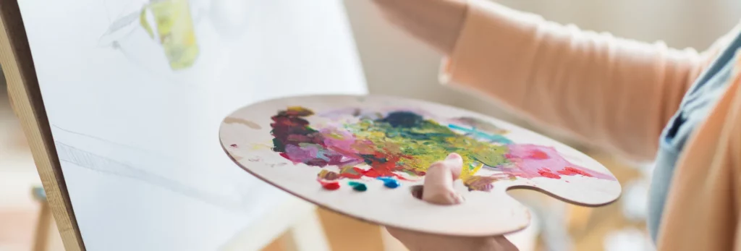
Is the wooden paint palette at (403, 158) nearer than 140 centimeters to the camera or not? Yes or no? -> yes
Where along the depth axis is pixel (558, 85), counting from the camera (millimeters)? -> 1015
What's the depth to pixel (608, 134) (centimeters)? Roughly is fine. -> 103
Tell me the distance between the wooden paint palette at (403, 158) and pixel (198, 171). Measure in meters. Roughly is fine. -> 0.25
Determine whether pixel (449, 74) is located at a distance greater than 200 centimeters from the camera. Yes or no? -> no
